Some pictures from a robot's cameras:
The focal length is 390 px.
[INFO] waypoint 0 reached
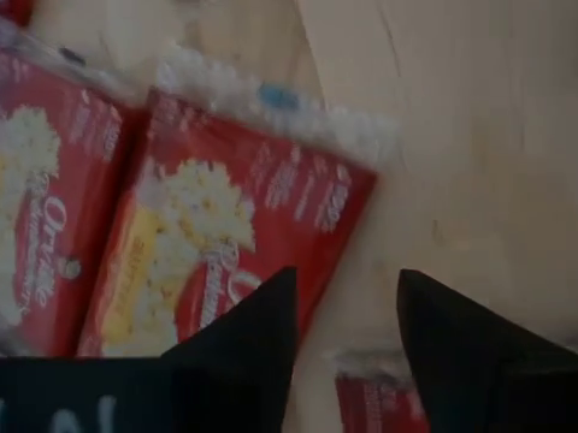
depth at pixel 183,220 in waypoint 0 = 17 centimetres
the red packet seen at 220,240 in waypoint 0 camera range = 16 centimetres
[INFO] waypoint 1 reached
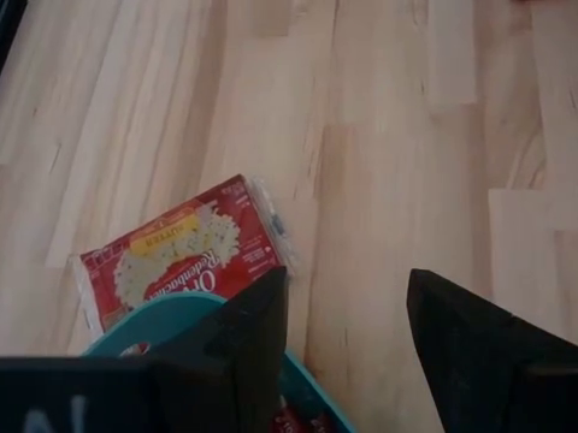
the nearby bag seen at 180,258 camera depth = 32 centimetres
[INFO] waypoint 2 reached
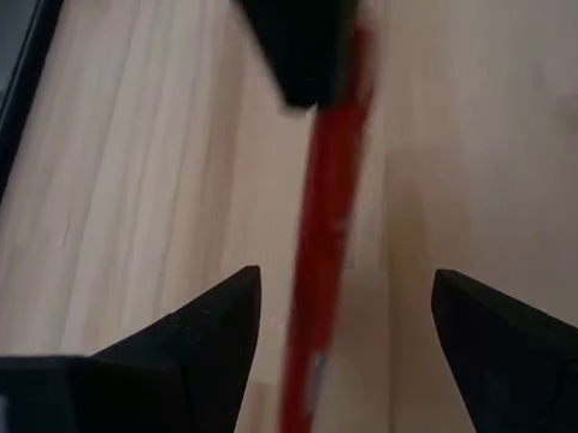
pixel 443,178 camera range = 22 centimetres
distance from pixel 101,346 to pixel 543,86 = 33 centimetres
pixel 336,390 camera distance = 20 centimetres
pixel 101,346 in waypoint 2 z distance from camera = 28 centimetres
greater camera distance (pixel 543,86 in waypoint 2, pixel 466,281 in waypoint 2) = Pixel 543,86 in waypoint 2
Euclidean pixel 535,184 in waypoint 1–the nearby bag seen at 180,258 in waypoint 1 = 29 centimetres
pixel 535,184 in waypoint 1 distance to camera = 30 centimetres
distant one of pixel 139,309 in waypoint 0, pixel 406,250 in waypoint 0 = Pixel 139,309 in waypoint 0
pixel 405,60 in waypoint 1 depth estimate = 36 centimetres
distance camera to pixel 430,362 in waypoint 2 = 19 centimetres
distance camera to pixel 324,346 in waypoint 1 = 29 centimetres
